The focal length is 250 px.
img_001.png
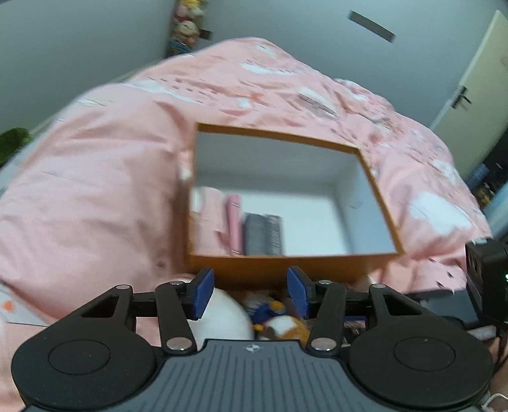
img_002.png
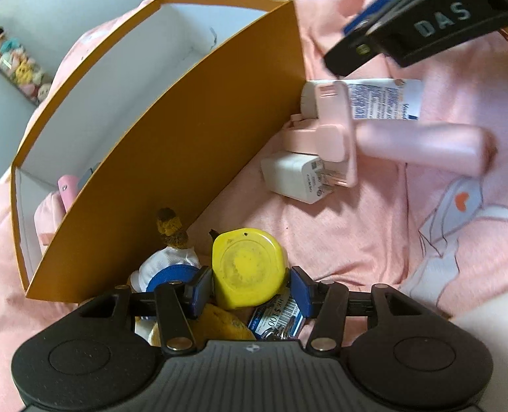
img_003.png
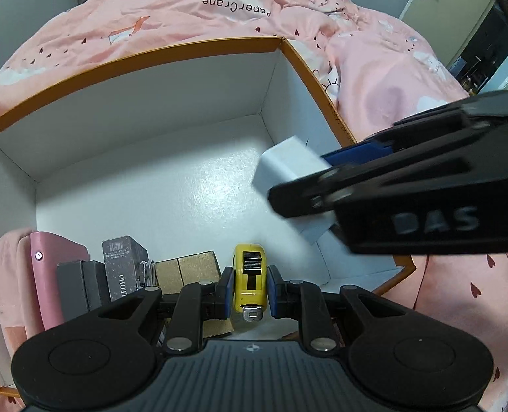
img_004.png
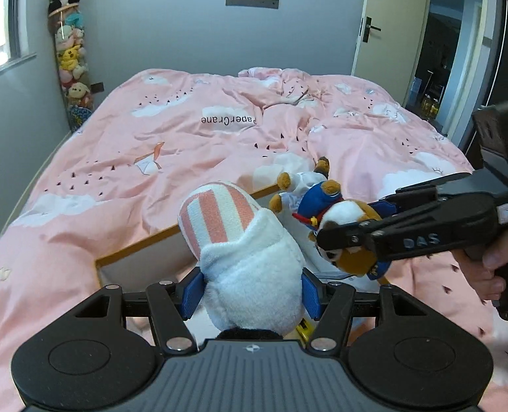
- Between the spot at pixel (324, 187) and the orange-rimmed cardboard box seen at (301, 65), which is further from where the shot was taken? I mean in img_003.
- Probably the orange-rimmed cardboard box seen at (301, 65).
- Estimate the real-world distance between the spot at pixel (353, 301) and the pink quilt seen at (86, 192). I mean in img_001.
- Looks like 24.3 centimeters.
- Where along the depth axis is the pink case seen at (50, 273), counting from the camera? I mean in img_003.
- Around 12.1 centimeters.
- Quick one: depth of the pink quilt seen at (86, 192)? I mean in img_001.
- 20.4 centimeters, roughly.
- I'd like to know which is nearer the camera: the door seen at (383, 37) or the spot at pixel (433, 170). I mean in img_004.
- It looks like the spot at pixel (433, 170) is nearer.
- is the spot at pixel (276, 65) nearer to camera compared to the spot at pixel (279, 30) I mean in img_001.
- Yes.
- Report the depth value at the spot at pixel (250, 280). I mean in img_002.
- Maybe 13.4 centimeters.
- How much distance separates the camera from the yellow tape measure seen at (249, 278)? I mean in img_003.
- The depth is 14.1 centimeters.
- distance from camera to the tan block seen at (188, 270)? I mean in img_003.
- The camera is 16.1 centimeters from the tan block seen at (188, 270).
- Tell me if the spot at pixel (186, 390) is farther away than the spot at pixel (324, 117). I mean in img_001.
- No.
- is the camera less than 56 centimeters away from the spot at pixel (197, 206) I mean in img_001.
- Yes.
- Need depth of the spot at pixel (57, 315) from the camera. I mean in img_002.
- Somewhere near 14.5 centimeters.
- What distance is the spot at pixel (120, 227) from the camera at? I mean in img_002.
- It's 13.0 centimeters away.
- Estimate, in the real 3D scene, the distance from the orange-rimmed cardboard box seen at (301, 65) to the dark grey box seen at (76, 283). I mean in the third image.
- Straight line: 23.6 centimeters.
